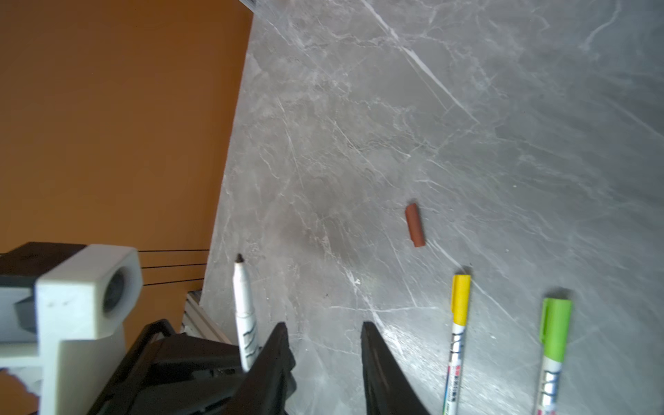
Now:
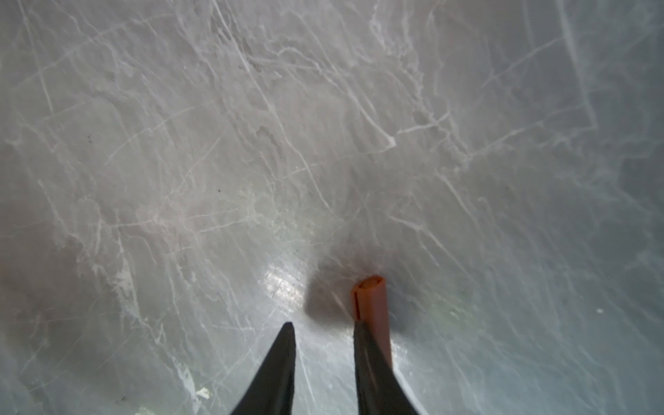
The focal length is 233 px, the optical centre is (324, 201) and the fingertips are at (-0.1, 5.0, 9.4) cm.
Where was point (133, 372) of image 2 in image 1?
[329, 280]
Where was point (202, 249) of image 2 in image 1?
[351, 217]
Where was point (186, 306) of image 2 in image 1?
[348, 243]
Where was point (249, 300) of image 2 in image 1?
[370, 232]
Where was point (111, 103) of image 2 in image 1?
[320, 179]
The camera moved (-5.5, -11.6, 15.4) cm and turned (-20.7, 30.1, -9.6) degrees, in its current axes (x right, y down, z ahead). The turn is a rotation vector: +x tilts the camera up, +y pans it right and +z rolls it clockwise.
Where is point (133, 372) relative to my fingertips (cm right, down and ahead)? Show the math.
Same point in image 1: (329, 280)
Lens distortion: small
Corrected for the turn = (329, 280) rotated by (20.7, -30.1, 9.6) degrees = (190, 185)
Disparity in y = 185 - 372 = -187 px
Pixels from centre = 185 - 201 = -16 px
Depth = (focal length * move down - pixels from centre * move ahead) / disparity = (233 * (-11.6) - (-16) * 15.4) / (-187) = (-2702.8 - (-246.4)) / (-187) = -2456.4 / (-187) = 13.1 cm
Right of the camera: about -10.8 cm
Down from the camera: about 9.1 cm
From the fingertips = (right, down, depth) - fingertips = (-10.8, 9.1, 13.1) - (-0.1, 5.0, 9.4) = (-10.7, 4.1, 3.7) cm
Between the fingers? no
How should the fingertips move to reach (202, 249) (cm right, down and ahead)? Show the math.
Same point in image 1: (351, 217)
Lens distortion: small
Corrected for the turn = (351, 217) rotated by (20.7, -30.1, 9.6) degrees = (225, 120)
Disparity in y = 120 - 249 = -129 px
Pixels from centre = 120 - 201 = -81 px
Depth = (focal length * move down - pixels from centre * move ahead) / disparity = (233 * (-11.6) - (-81) * 15.4) / (-129) = (-2702.8 - (-1247.4)) / (-129) = -1455.4 / (-129) = 11.3 cm
Right of the camera = (x - centre x) * depth / focal length = (202 - 324) * 11.3 / 233 = -5.9 cm
Down from the camera = (y - centre y) * depth / focal length = (249 - 201) * 11.3 / 233 = 2.3 cm
From the fingertips = (right, down, depth) - fingertips = (-5.9, 2.3, 11.3) - (-0.1, 5.0, 9.4) = (-5.8, -2.7, 1.9) cm
Between the fingers? no
